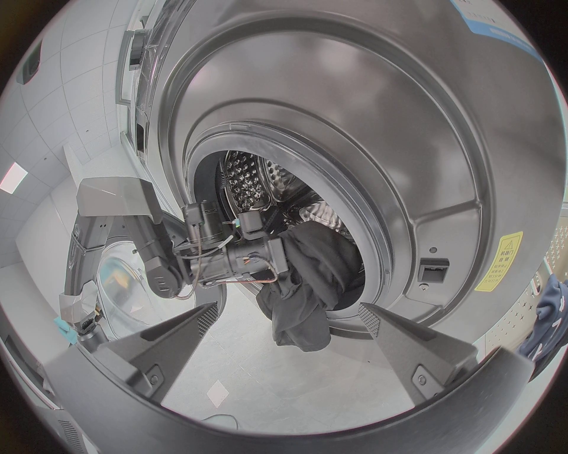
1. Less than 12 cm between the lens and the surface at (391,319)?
yes
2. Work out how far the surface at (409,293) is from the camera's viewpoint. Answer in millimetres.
Maybe 106 mm.
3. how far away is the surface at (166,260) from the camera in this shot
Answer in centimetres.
Approximately 18.0 cm.
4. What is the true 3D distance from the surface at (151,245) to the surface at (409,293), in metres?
I get 0.306 m.
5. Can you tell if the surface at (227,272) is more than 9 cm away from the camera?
yes
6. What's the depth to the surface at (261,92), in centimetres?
The camera is 7.6 cm from the surface at (261,92).
